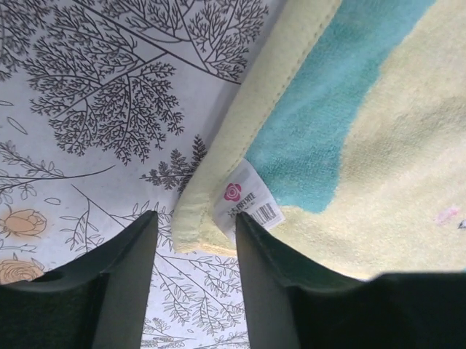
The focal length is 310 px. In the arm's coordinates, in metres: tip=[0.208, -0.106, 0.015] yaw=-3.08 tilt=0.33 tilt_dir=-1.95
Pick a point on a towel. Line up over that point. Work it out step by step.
Towel: pixel (376, 150)
Spot straight below the gripper: (193, 204)
Error right in the picture ≈ 0.094 m
Error up in the picture ≈ 0.023 m
Picture right, in the arm's axes = (cos(yaw), sin(yaw)) = (cos(-3.08), sin(-3.08)) = (-0.998, -0.062)
Picture up, in the arm's axes = (-sin(yaw), cos(yaw)) = (0.062, -0.998)
Move = error right × picture right + error up × picture up = 0.094 × (-0.998, -0.062) + 0.023 × (0.062, -0.998) = (-0.092, -0.029) m
New position = tip + move = (0.208, -0.106) + (-0.092, -0.029) = (0.116, -0.135) m
Length of the move = √((-0.092)² + (-0.029)²) = 0.096 m
Lined up before the move (within 0.02 m)? 0.096 ≥ 0.02, so no
